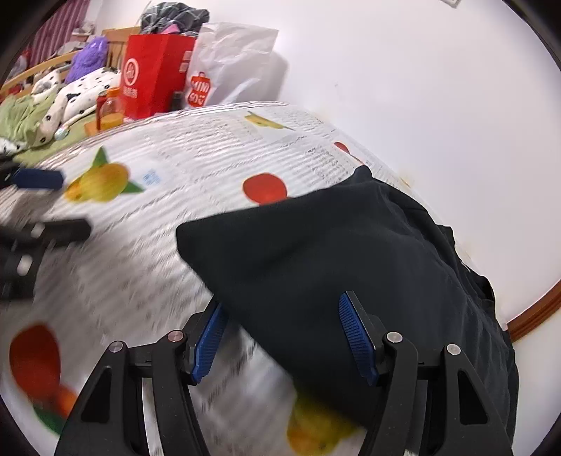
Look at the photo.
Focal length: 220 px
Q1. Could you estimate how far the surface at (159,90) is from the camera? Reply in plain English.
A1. The surface at (159,90) lies at roughly 39.8 cm from the camera.

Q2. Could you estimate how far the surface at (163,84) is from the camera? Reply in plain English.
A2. The surface at (163,84) lies at roughly 38.7 cm from the camera.

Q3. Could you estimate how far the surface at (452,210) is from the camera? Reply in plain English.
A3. The surface at (452,210) lies at roughly 42.1 cm from the camera.

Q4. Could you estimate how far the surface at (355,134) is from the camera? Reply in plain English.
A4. The surface at (355,134) lies at roughly 47.2 cm from the camera.

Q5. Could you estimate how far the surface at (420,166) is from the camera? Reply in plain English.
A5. The surface at (420,166) lies at roughly 42.9 cm from the camera.

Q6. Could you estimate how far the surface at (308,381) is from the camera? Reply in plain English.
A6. The surface at (308,381) lies at roughly 10.1 cm from the camera.

